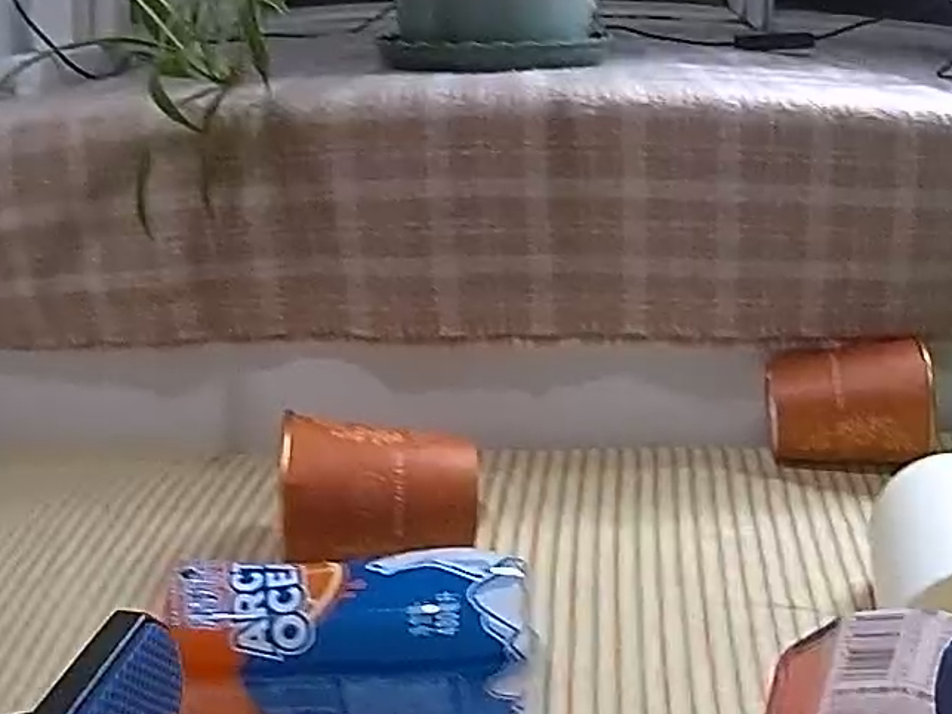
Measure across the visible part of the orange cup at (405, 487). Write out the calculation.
True span ≈ 8.1 cm
Opposite edges: (280, 487), (477, 487)
Span in the image = 477 - 280 = 197 px
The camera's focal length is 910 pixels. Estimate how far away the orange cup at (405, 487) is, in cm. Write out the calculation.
Depth = focal length * true span / span in the image = 910 * 8.1 / 197 = 37.4 cm
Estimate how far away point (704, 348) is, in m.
0.475
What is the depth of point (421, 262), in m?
0.452
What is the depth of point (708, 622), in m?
0.359
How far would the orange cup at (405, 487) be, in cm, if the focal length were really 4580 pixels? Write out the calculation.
Depth = focal length * true span / span in the image = 4580 * 8.1 / 197 = 188.3 cm
